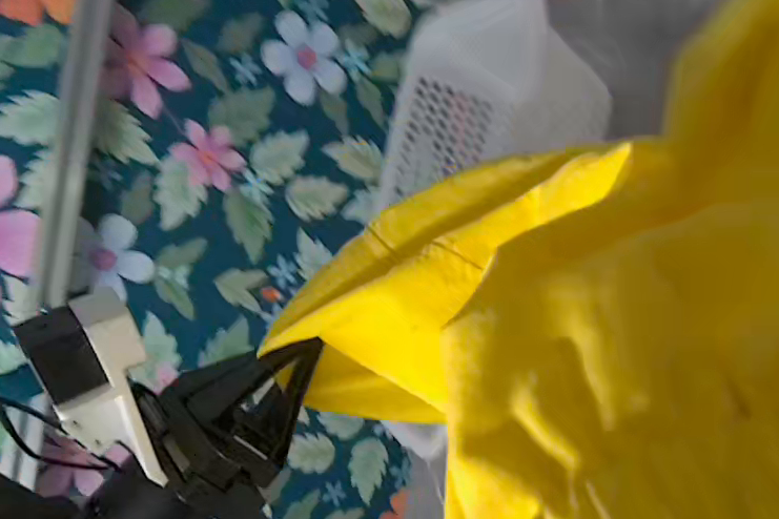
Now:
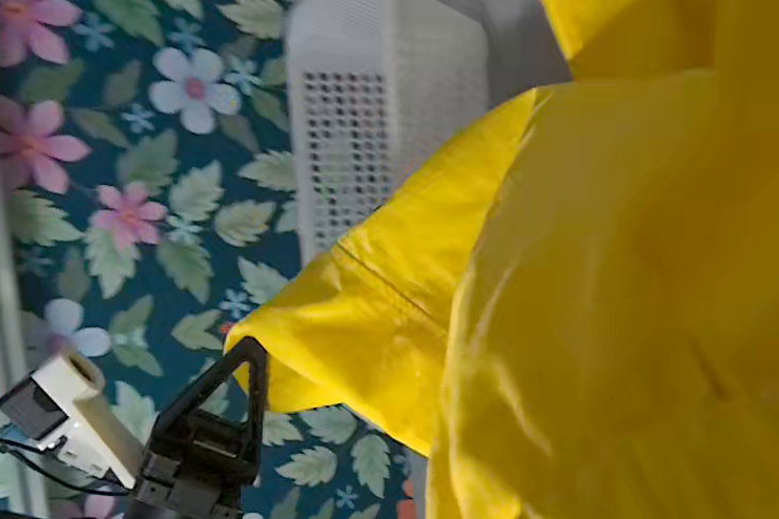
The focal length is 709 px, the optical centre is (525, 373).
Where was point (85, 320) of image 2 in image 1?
[136, 244]
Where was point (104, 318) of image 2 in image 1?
[154, 248]
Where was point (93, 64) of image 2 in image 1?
[218, 5]
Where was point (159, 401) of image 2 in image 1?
[182, 347]
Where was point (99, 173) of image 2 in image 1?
[192, 109]
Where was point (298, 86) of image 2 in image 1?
[409, 88]
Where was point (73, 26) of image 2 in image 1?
out of view
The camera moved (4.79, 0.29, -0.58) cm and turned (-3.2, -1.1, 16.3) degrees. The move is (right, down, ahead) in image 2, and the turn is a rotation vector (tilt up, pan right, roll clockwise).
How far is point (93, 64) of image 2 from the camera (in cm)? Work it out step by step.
In image 1: (218, 5)
Lens distortion: small, but non-square pixels can throw off triangulation
Depth by eye ≈ 74.1 cm
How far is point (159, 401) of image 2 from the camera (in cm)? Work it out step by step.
In image 1: (182, 347)
Lens distortion: small
With the camera's turn undone = (182, 347) rotated by (3.2, 1.1, -16.3) degrees = (199, 403)
Disparity in x = 199 - 159 = 40 px
Pixels from centre = 199 - 525 = -326 px
Depth = (focal length · move right - pixels from centre · move ahead) / disparity = (709 · 4.79 - (-326) · (-0.58)) / 40 = (3396.11 - 189.08) / 40 = 3207.03 / 40 = 80.2 cm
